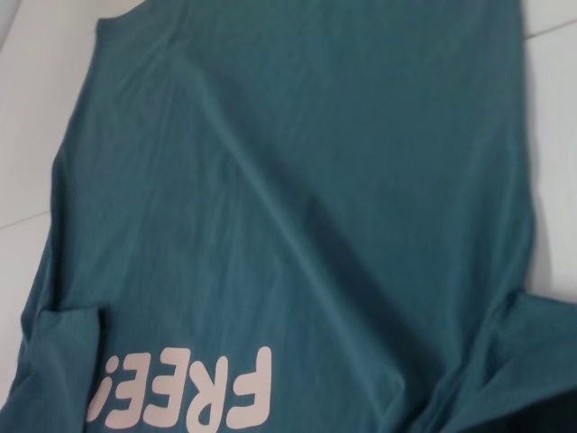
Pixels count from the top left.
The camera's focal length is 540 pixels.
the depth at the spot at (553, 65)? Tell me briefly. The depth is 0.307 m.
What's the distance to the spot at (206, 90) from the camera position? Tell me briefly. 0.507 m.
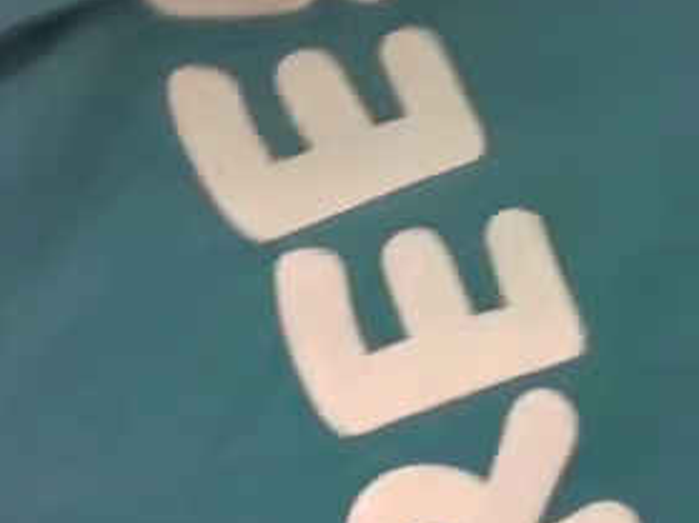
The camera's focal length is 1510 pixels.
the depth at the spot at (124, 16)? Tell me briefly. The depth is 0.280 m.
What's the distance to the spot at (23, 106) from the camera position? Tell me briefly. 0.269 m.
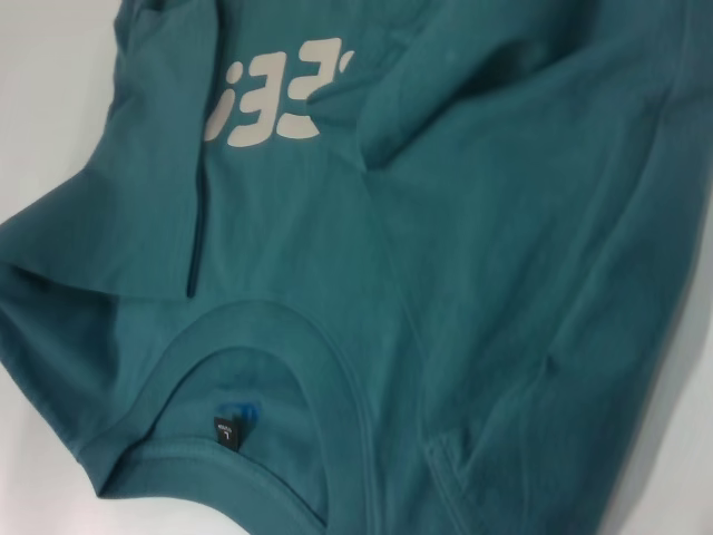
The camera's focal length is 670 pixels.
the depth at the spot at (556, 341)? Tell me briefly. The depth is 0.229 m.
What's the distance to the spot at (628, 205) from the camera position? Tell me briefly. 0.224 m.
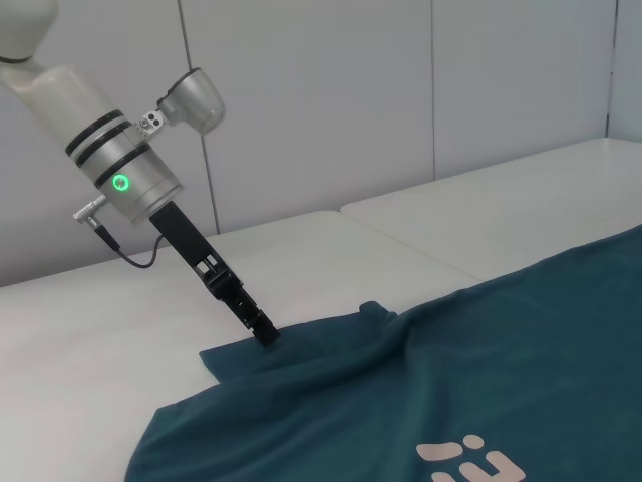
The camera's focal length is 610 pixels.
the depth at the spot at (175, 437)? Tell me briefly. The depth is 0.446 m.
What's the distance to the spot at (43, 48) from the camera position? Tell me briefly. 0.740 m.
